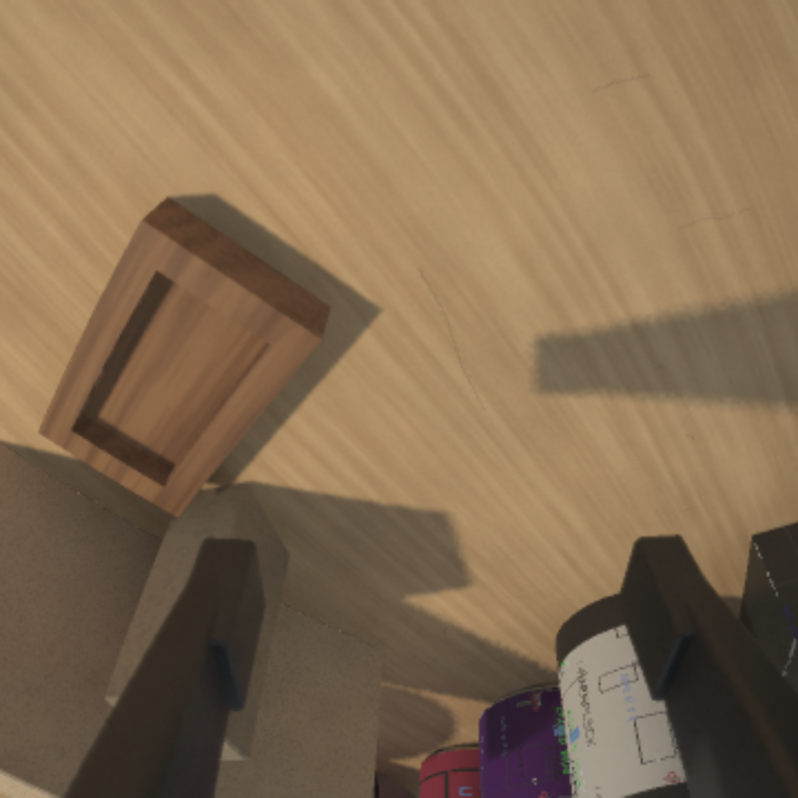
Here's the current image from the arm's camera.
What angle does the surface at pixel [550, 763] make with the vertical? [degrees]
0

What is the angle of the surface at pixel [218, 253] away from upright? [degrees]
1

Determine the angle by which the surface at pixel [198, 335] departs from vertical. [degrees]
90

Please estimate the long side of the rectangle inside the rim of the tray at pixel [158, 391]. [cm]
6.2

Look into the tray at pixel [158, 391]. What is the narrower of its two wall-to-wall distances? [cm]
3.2

